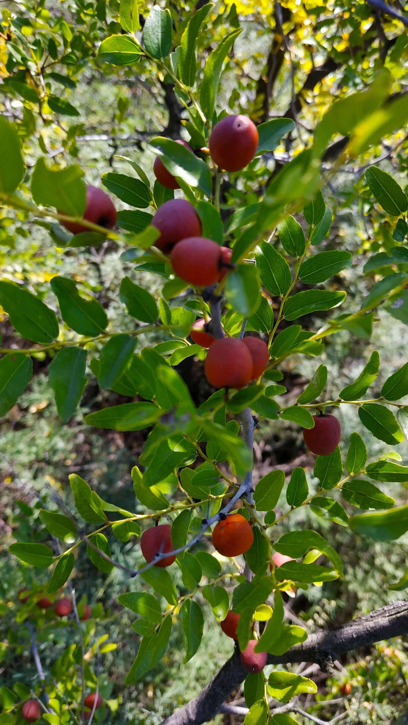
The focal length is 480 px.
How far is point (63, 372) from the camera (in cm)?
15.3
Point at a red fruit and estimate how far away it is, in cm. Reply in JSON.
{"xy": [233, 143], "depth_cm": 15.7}
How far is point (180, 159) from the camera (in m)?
0.154
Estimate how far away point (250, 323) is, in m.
0.204
